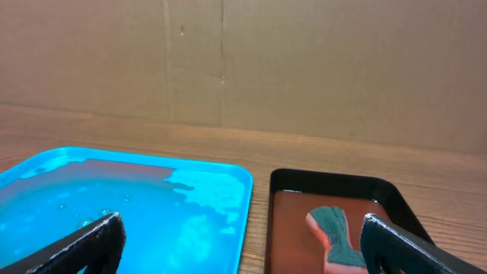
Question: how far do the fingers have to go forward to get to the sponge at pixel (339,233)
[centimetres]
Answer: The sponge at pixel (339,233) is 15.3 cm ahead.

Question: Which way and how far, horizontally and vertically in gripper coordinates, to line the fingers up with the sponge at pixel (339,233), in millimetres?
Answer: The sideways and vertical offset from the gripper's axis to the sponge at pixel (339,233) is 120 mm right and 162 mm down.

